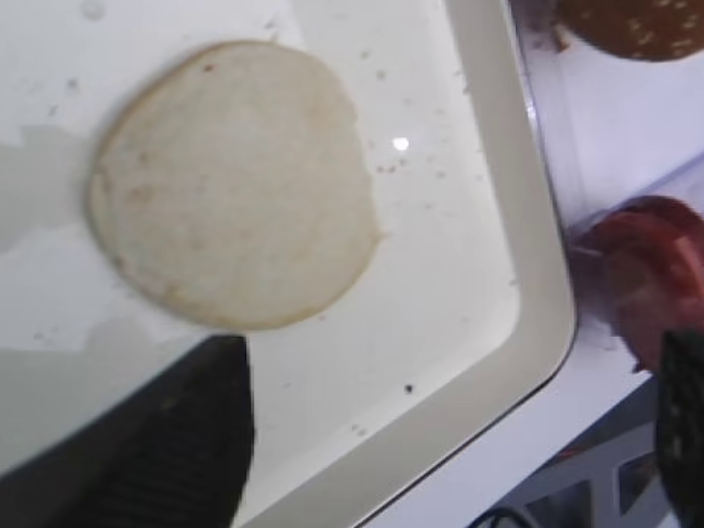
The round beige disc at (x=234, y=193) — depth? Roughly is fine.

23 centimetres

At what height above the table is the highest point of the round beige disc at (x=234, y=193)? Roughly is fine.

2 centimetres

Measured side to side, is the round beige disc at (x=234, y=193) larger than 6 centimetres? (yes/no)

Yes

